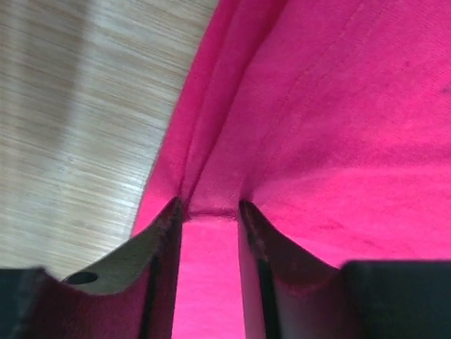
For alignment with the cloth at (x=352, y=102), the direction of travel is right.
